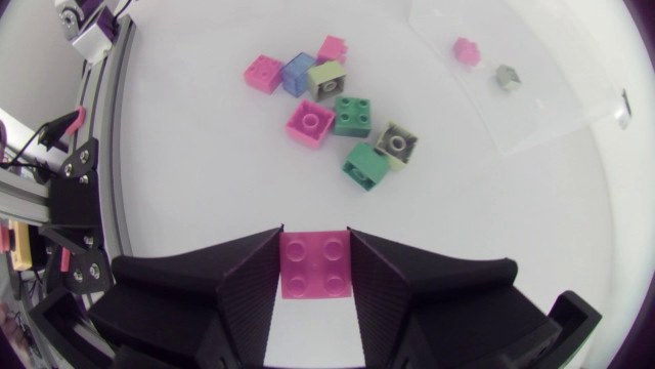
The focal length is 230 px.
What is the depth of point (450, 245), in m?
0.19
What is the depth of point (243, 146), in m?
0.21
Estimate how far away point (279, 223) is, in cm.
18.9
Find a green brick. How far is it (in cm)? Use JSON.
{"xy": [353, 108], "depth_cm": 19.9}
